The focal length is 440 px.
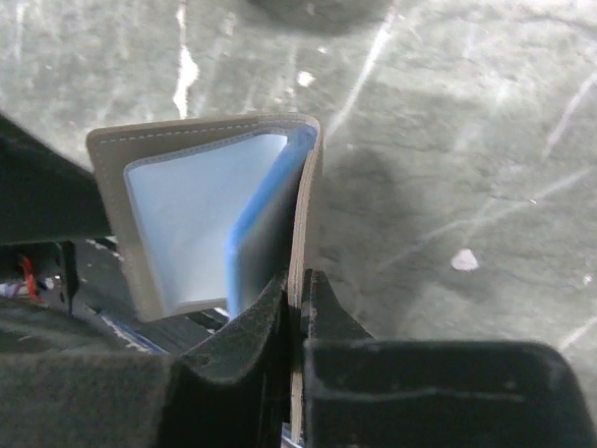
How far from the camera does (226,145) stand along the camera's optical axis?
15.0 centimetres

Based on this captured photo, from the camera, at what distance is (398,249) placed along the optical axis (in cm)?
19.3

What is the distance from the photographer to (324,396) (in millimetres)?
32

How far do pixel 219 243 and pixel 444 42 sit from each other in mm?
111

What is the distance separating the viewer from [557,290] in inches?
6.19

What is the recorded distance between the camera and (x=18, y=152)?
0.164 m

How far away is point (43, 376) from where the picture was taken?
1.37 inches

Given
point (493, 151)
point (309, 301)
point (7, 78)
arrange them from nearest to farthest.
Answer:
1. point (309, 301)
2. point (493, 151)
3. point (7, 78)

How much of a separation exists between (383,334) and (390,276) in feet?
0.099

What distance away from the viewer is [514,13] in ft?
0.476

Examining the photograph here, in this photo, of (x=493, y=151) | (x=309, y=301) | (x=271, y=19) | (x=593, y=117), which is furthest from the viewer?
(x=271, y=19)

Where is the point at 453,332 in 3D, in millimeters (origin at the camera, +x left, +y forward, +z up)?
(-67, 186, -47)

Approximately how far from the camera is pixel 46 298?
0.409 metres

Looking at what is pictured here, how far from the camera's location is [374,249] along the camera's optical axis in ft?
0.658

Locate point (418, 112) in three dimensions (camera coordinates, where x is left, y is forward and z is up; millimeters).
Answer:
(-48, 173, 44)

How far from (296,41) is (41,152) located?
0.115 meters

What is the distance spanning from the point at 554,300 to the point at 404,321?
0.064 m

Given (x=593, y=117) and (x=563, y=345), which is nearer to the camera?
(x=593, y=117)

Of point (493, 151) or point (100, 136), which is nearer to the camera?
point (100, 136)

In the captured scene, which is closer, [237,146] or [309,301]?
[309,301]

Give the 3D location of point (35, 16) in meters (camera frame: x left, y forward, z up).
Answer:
(0.192, 0.329, 0.151)

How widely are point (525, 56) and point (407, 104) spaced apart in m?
0.045

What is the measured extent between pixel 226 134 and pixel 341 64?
6.9cm
